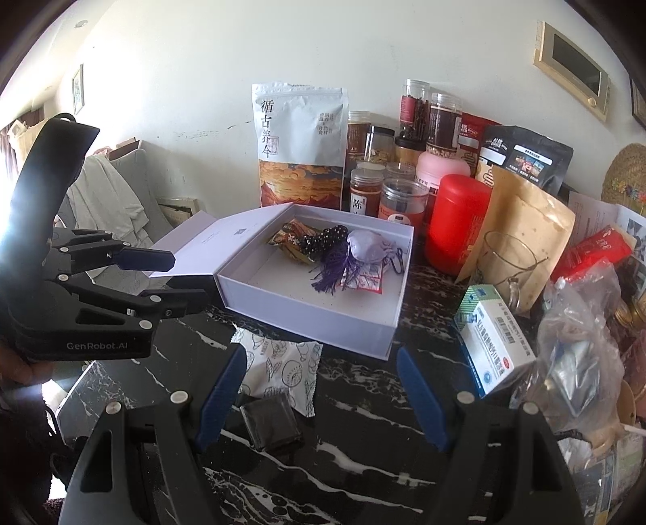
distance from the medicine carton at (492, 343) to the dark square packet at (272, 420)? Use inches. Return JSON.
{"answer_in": 9}
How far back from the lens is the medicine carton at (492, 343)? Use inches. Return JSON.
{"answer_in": 8}
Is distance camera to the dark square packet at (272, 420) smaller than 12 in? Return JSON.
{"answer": true}
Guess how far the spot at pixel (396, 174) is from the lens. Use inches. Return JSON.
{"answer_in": 17}
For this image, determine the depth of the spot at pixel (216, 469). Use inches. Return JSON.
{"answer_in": 7}
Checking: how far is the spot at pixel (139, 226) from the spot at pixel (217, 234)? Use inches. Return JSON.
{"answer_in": 24}
